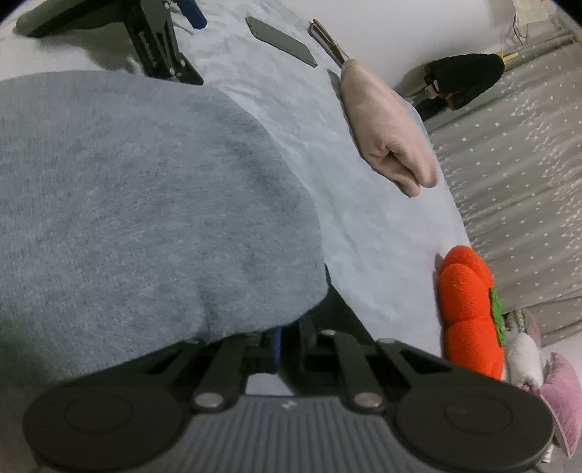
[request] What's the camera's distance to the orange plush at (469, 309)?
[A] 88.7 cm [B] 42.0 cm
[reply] [B] 42.0 cm
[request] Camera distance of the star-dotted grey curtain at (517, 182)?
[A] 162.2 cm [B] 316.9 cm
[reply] [A] 162.2 cm
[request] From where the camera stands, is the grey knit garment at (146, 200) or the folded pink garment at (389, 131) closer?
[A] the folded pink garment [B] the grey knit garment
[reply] [B] the grey knit garment
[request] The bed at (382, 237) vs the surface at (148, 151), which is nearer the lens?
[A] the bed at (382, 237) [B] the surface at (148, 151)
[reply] [B] the surface at (148, 151)
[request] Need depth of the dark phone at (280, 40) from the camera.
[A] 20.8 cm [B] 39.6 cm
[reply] [B] 39.6 cm
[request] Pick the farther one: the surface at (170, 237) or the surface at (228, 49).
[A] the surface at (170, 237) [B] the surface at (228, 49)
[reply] [B] the surface at (228, 49)
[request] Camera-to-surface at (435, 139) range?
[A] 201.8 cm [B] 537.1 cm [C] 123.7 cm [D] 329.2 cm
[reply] [A] 201.8 cm
